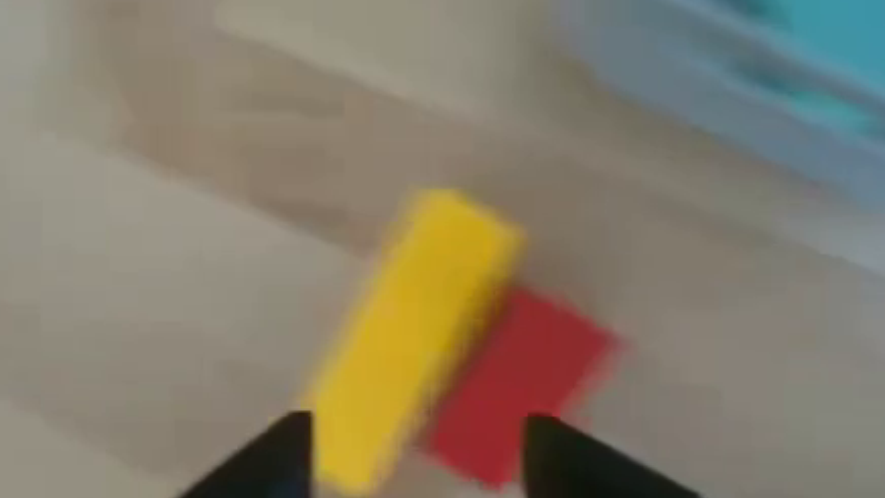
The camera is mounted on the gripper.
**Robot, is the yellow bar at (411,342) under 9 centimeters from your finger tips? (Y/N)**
Y

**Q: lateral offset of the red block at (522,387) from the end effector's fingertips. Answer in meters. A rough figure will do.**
0.03 meters to the right

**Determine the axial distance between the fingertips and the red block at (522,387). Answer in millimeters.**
45 millimeters

